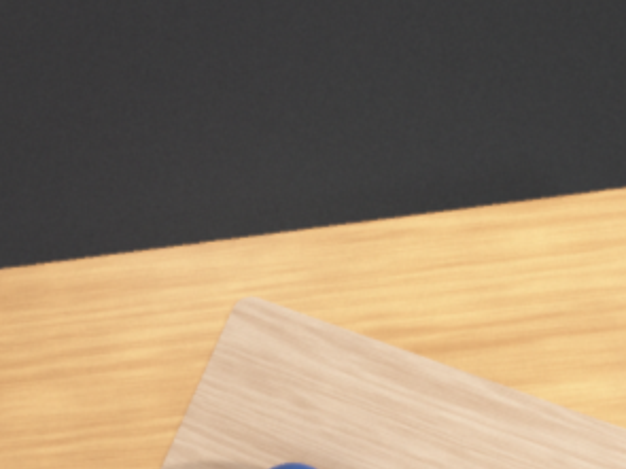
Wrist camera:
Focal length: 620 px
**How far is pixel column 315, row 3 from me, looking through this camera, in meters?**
1.44

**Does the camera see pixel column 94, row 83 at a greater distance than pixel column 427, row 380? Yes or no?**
Yes

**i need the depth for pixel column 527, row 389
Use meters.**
0.32

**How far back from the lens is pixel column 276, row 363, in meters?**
0.33

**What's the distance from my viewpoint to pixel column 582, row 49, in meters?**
1.32

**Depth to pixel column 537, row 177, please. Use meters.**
1.21

